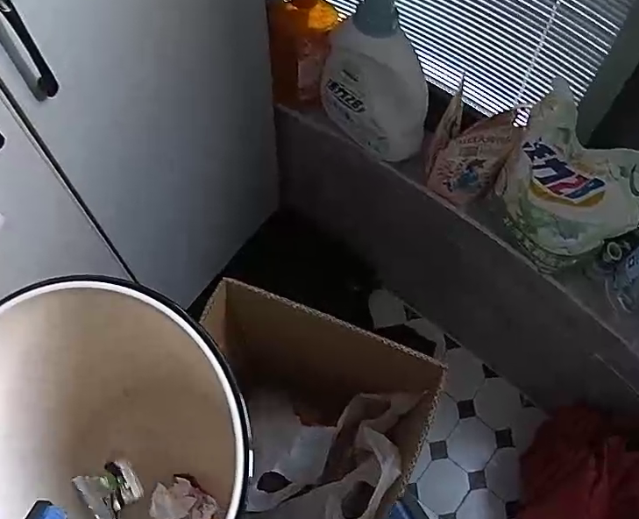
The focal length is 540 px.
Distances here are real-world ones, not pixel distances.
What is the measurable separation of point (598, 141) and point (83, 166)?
0.607m

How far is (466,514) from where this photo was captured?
921 millimetres

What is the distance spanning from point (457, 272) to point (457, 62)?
34.0 cm

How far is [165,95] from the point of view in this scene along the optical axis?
1.824ft

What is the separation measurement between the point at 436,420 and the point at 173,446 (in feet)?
2.119

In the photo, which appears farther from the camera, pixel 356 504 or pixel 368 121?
pixel 368 121

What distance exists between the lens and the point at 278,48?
0.723 m

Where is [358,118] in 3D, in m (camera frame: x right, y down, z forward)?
(0.059, -0.197, 0.738)

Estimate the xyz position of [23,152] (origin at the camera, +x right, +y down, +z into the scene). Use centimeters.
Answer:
(-25.3, -10.4, 41.8)

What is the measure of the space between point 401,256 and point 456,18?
1.444 ft

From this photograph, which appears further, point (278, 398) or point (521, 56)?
point (278, 398)

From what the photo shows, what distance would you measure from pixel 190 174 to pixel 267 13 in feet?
0.814

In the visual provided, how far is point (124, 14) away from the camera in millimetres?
433

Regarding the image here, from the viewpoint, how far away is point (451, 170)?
0.702m

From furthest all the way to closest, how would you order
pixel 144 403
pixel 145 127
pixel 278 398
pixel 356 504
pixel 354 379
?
pixel 278 398, pixel 354 379, pixel 356 504, pixel 145 127, pixel 144 403

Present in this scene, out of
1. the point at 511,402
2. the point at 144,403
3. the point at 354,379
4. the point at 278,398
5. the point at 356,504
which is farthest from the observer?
the point at 511,402

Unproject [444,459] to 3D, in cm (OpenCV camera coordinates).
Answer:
(25.1, 37.0, 96.6)

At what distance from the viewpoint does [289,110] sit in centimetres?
80.2

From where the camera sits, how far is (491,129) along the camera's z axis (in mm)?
654

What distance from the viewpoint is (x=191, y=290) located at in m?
0.920

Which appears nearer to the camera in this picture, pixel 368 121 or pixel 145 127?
pixel 145 127

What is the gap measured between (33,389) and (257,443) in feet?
1.363

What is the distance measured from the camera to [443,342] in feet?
3.486
